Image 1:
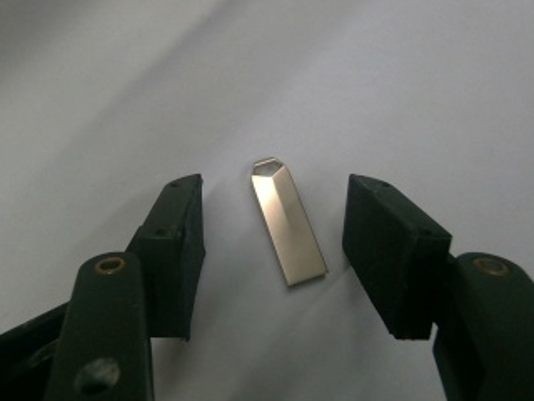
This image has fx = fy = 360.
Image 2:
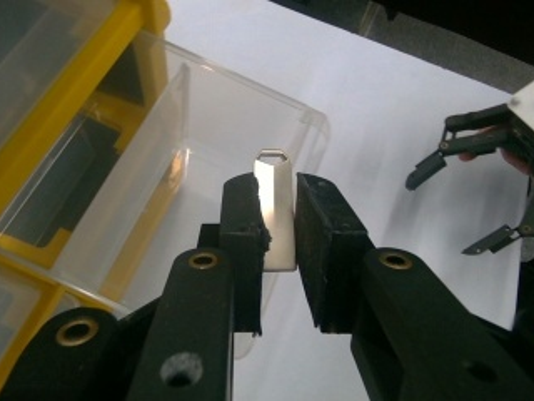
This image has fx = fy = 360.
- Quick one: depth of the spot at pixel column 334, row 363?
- It's 0.322 meters away.
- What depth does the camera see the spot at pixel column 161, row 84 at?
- The camera is 0.204 meters from the spot at pixel column 161, row 84.
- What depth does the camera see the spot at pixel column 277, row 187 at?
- That's 0.098 meters.
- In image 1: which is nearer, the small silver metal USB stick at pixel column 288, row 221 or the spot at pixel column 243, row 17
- That's the small silver metal USB stick at pixel column 288, row 221.
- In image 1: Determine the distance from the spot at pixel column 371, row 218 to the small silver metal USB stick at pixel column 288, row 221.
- I get 0.030 meters.
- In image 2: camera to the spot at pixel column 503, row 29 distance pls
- It's about 1.335 meters away.
